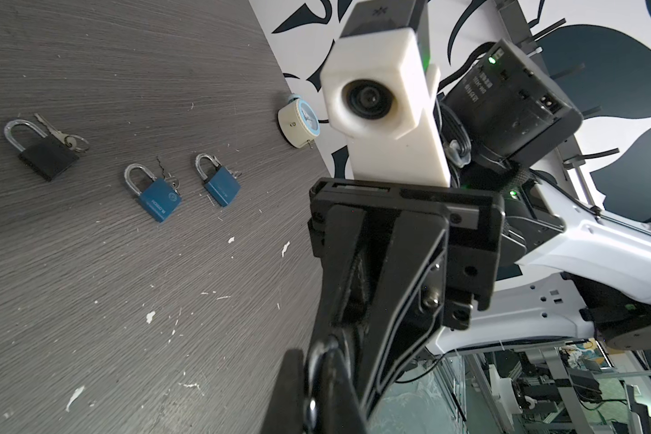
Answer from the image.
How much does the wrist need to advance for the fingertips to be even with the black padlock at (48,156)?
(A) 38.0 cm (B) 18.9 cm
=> B
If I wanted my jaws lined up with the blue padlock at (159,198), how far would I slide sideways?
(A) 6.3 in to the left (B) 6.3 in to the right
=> A
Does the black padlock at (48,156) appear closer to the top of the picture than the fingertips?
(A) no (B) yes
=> B
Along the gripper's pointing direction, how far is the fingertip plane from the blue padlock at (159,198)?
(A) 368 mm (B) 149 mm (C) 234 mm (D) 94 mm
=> C
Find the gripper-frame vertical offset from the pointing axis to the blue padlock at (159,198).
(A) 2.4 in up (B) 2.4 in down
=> B
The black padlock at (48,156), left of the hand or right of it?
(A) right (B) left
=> B
